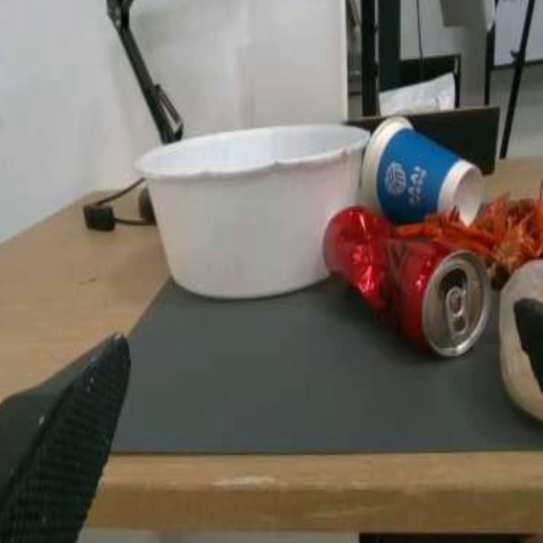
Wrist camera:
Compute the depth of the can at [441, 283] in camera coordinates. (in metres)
0.290 m or so.
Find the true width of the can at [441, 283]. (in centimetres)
Probably around 6.4 cm.
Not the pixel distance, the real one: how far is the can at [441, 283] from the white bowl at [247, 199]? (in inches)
6.1 in
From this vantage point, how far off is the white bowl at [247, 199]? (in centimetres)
Its depth is about 36.5 cm.
